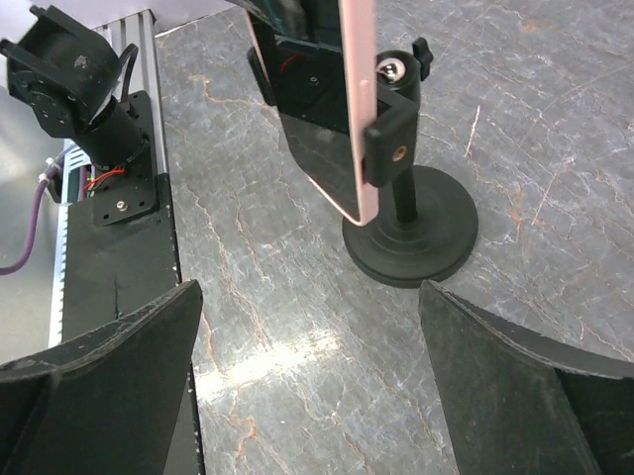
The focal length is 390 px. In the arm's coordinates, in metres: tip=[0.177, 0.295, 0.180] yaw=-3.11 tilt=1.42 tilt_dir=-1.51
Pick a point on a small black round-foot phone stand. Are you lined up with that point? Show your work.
Small black round-foot phone stand: at (419, 239)
Spot straight below the gripper: (349, 380)
Error right in the image ≈ 0.064 m
Error up in the image ≈ 0.104 m
Image right, in the arm's axes = (cos(yaw), sin(yaw)) = (cos(-3.11), sin(-3.11)) = (-1.000, -0.032)
Image up, in the arm's axes = (-sin(yaw), cos(yaw)) = (0.032, -1.000)
Move = error right × image right + error up × image up = 0.064 × (-1.000, -0.032) + 0.104 × (0.032, -1.000) = (-0.061, -0.106) m
Goal = tip + move = (0.177, 0.295) + (-0.061, -0.106) = (0.116, 0.189) m
Distance to move = √((-0.061)² + (-0.106)²) = 0.122 m
Lined up (within 0.02 m)? 0.122 ≥ 0.02, so no
